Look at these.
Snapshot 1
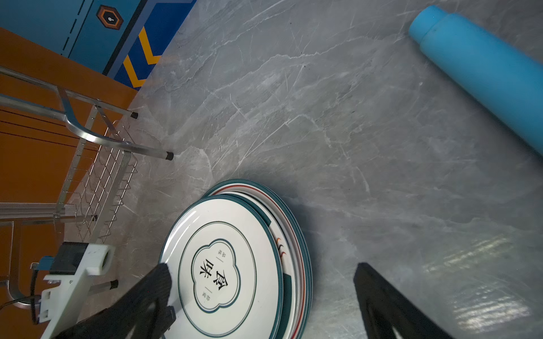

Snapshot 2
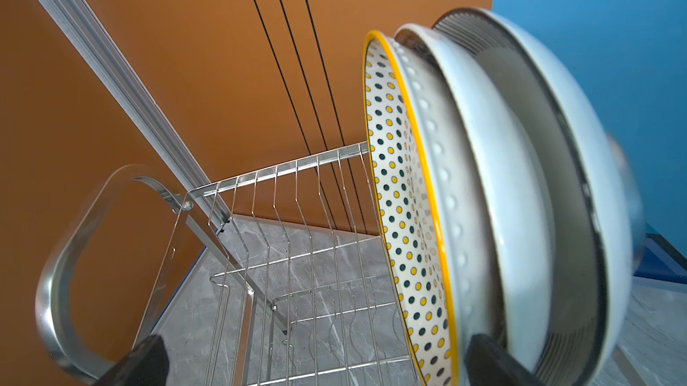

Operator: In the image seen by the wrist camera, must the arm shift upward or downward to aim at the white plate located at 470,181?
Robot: up
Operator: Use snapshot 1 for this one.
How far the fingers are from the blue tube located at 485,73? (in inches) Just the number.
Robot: 8.0
